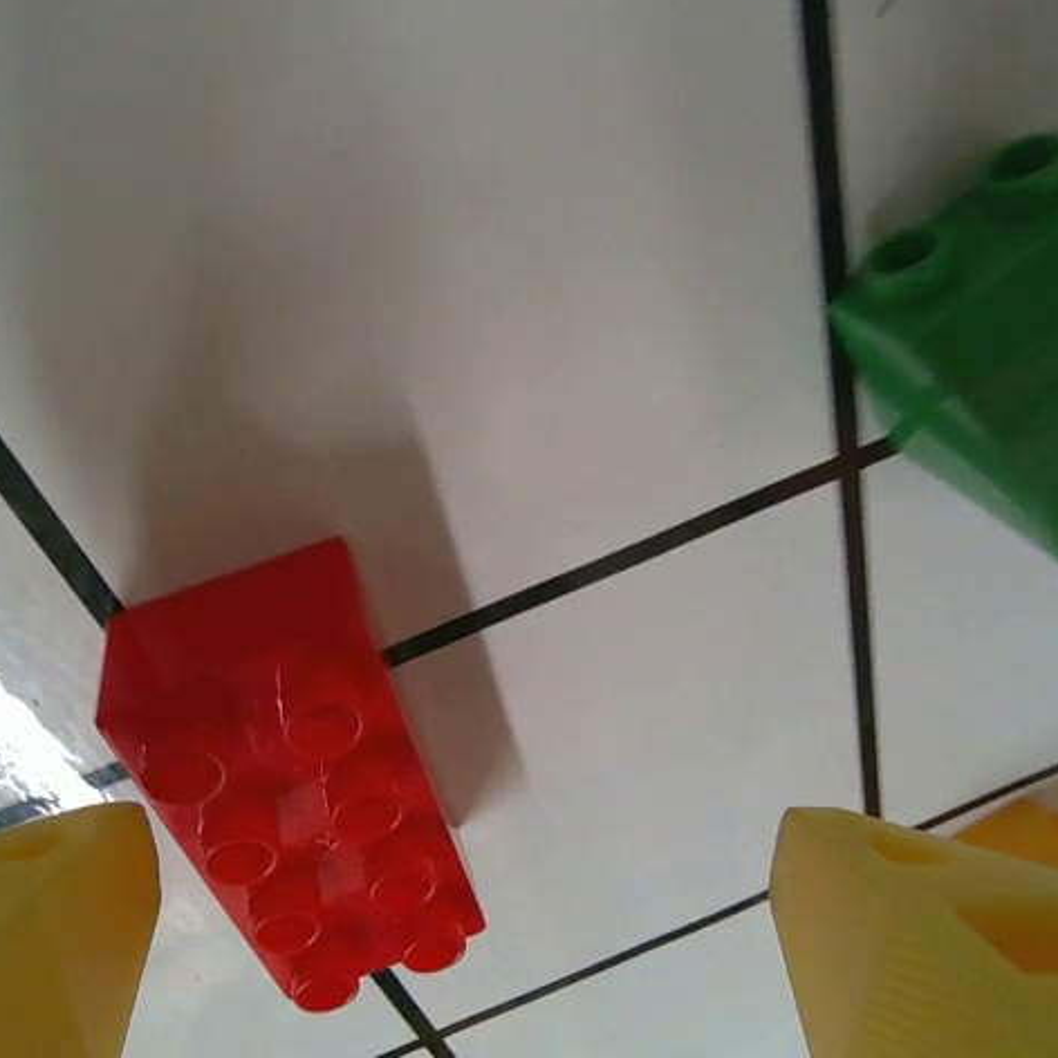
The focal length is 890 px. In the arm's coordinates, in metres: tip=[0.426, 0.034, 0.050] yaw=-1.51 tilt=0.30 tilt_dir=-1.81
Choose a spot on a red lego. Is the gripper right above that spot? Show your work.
Red lego: at (247, 709)
Spot straight below the gripper: (423, 735)
Offset right in the image ~ -0.020 m
Offset up in the image ~ 0.008 m
Image right, in the arm's axes = (cos(yaw), sin(yaw)) = (cos(-1.51), sin(-1.51)) = (0.061, -0.998)
Image up, in the arm's axes = (-sin(yaw), cos(yaw)) = (0.998, 0.061)
Move = offset right * image right + offset up * image up = -0.020 * (0.061, -0.998) + 0.008 * (0.998, 0.061) = (0.007, 0.020) m
New position = tip + move = (0.426, 0.034) + (0.007, 0.020) = (0.433, 0.054) m
Length of the move = sqrt(0.007**2 + 0.020**2) = 0.021 m
Lined up (within 0.02 m)? 0.021 >= 0.02, so no
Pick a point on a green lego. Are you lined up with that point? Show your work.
Green lego: at (1005, 328)
Spot straight below the gripper: (423, 735)
Offset right in the image ~ 0.066 m
Offset up in the image ~ 0.046 m
Image right, in the arm's axes = (cos(yaw), sin(yaw)) = (cos(-1.51), sin(-1.51)) = (0.061, -0.998)
Image up, in the arm's axes = (-sin(yaw), cos(yaw)) = (0.998, 0.061)
Move = offset right * image right + offset up * image up = 0.066 * (0.061, -0.998) + 0.046 * (0.998, 0.061) = (0.050, -0.063) m
New position = tip + move = (0.426, 0.034) + (0.050, -0.063) = (0.476, -0.029) m
Length of the move = sqrt(0.050**2 + (-0.063)**2) = 0.080 m
Lined up (within 0.02 m)? 0.080 >= 0.02, so no
